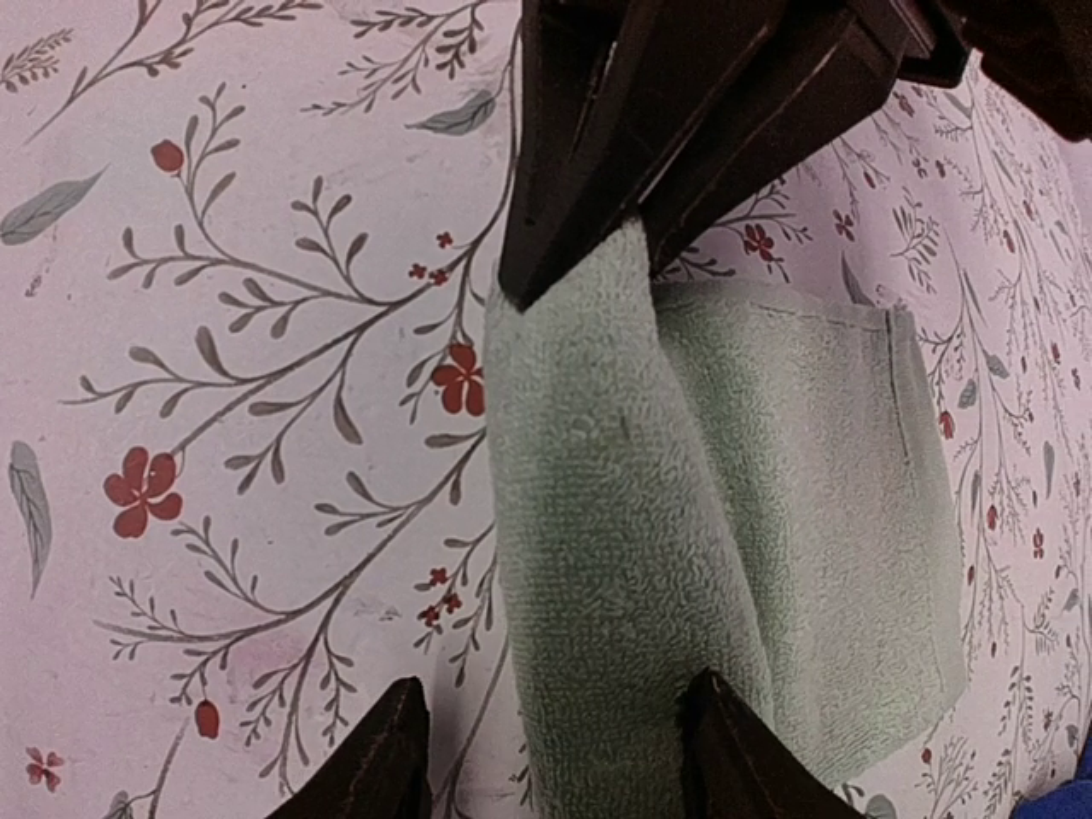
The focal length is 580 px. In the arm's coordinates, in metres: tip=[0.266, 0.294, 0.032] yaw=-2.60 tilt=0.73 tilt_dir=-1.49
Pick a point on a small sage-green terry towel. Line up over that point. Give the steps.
Small sage-green terry towel: pixel (775, 447)
Spot straight below the gripper: (556, 703)
Offset right in the image ≈ 0.061 m
Offset up in the image ≈ 0.049 m
Image right, in the arm's axes = (cos(yaw), sin(yaw)) = (cos(-2.60), sin(-2.60)) = (-0.857, -0.516)
Image up, in the arm's axes = (-sin(yaw), cos(yaw)) = (0.516, -0.857)
Move = offset right × image right + offset up × image up = 0.061 × (-0.857, -0.516) + 0.049 × (0.516, -0.857) = (-0.027, -0.073) m
Target = tip + move = (0.266, 0.294) + (-0.027, -0.073) = (0.239, 0.221) m
Distance to move = √((-0.027)² + (-0.073)²) = 0.078 m
Lined up before the move (within 0.02 m)? 0.078 ≥ 0.02, so no
